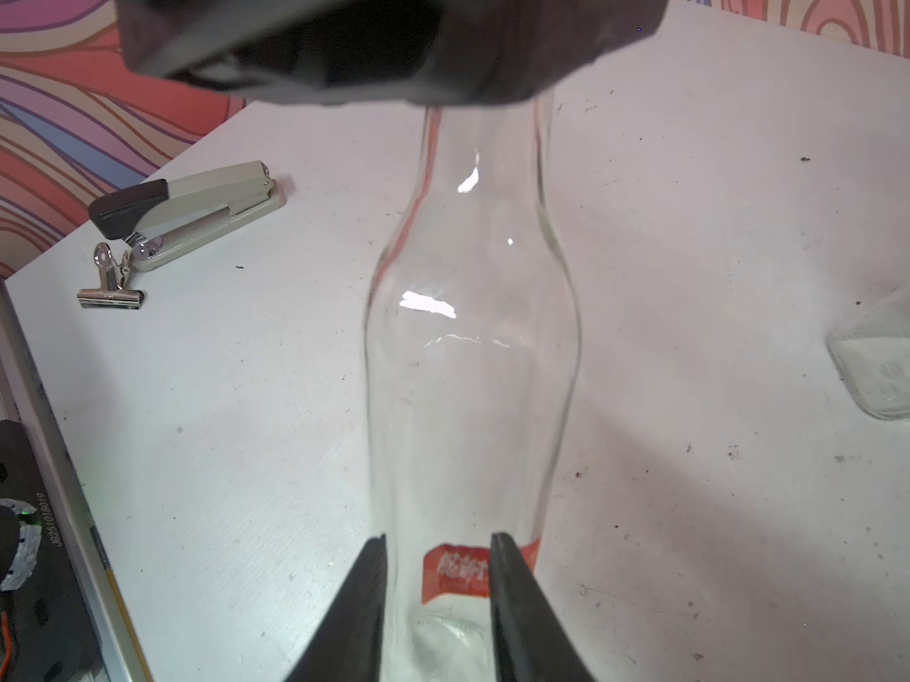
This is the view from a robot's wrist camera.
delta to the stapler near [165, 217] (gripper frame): 24.2 cm to the left, 2.3 cm up and 28.2 cm forward
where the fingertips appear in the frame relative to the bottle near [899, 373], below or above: Below
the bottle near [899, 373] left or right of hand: Right
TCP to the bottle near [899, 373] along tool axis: 13.6 cm
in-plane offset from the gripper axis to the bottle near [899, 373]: 27.1 cm to the right and 3.3 cm down
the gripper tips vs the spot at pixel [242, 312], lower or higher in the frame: Lower
